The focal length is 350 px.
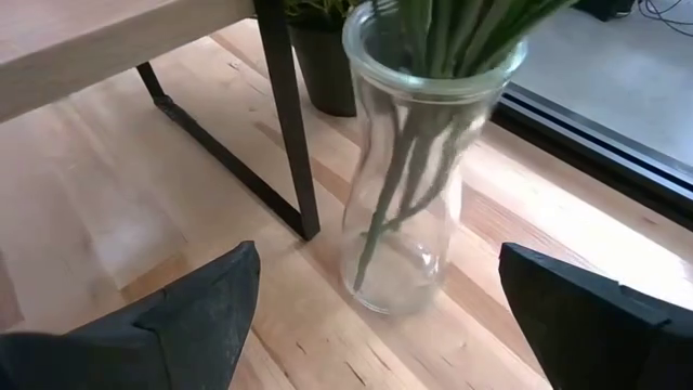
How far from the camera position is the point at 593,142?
0.802 ft

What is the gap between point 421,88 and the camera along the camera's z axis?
8.4 centimetres

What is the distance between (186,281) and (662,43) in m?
2.707

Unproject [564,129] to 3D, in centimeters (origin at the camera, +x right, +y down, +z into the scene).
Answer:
(15.2, -4.7, 25.1)

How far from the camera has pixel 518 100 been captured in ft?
0.888

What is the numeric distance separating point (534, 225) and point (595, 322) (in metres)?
0.160

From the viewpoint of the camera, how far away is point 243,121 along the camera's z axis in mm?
286

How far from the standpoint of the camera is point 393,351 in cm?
17.4

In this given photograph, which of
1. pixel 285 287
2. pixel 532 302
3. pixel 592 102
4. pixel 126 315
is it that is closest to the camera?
pixel 126 315

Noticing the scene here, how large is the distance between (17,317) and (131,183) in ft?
0.322

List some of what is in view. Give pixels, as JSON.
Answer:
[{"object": "clear glass vase", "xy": [412, 184]}]

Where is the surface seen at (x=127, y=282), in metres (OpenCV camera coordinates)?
(-0.130, 0.050, 0.200)

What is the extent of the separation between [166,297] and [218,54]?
341mm

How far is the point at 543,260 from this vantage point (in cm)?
9.0

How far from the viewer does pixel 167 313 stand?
0.063m

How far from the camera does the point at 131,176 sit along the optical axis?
252mm

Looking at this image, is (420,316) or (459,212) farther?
(459,212)

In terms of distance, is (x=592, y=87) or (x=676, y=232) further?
(x=592, y=87)
